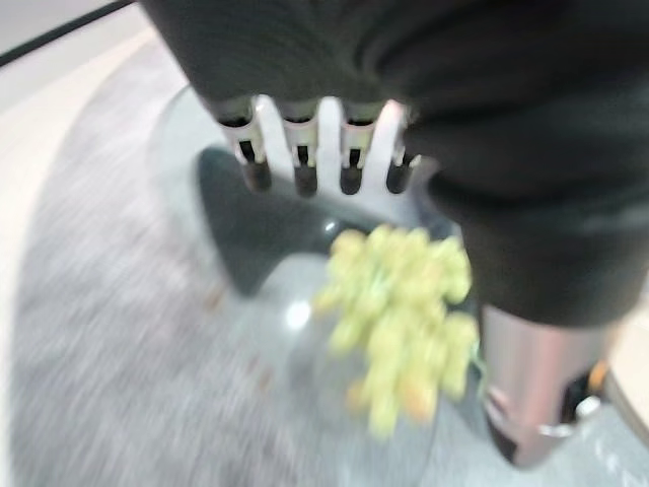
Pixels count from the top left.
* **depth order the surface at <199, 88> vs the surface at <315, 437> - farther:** the surface at <315, 437>
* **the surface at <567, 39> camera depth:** 39 millimeters
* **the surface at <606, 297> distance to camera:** 77 millimeters
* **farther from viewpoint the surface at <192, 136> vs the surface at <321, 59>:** the surface at <192, 136>
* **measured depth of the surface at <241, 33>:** 66 millimeters
